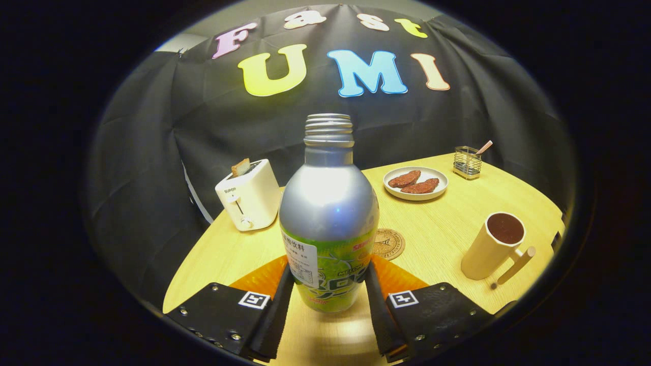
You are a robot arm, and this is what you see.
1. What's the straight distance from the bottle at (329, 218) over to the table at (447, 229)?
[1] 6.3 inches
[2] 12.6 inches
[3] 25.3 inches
[2] 12.6 inches
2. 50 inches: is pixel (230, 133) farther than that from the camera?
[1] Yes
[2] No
[2] No
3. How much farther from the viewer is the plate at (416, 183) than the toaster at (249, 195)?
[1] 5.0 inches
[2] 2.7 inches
[1] 5.0 inches
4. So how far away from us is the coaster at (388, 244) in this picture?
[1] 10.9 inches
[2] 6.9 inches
[1] 10.9 inches
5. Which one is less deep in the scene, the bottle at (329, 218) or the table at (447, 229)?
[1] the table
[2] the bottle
[2] the bottle
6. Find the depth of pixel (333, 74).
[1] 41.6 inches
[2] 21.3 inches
[2] 21.3 inches
